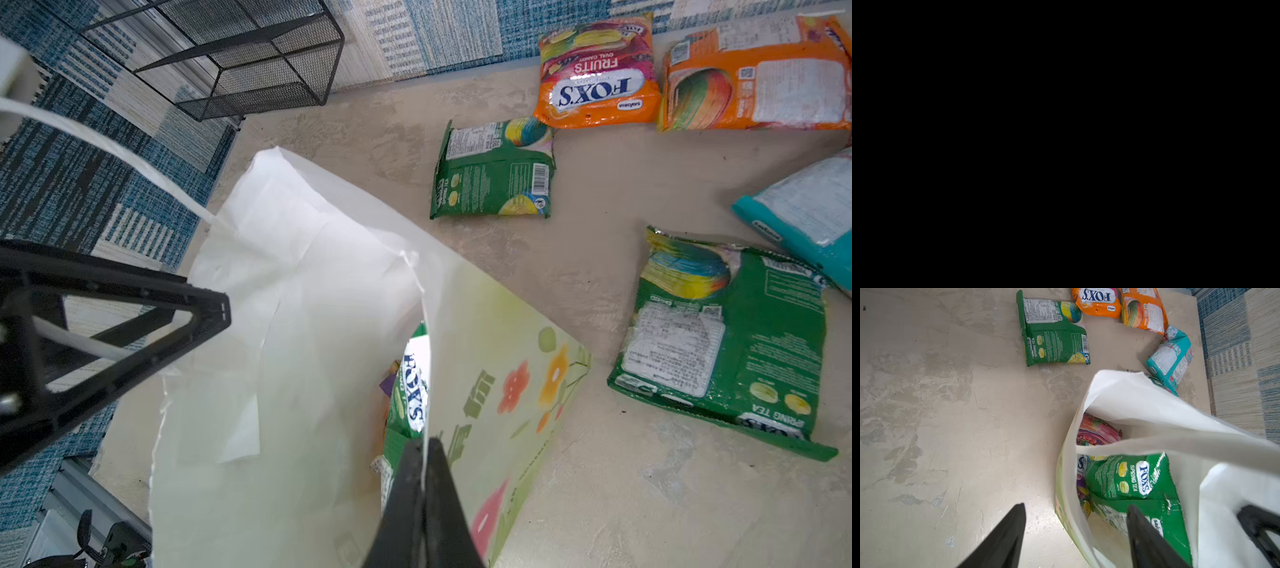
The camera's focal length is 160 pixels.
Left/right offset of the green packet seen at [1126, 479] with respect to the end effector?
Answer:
Right: 6.3 cm
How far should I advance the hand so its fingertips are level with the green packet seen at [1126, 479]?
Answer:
7.6 cm
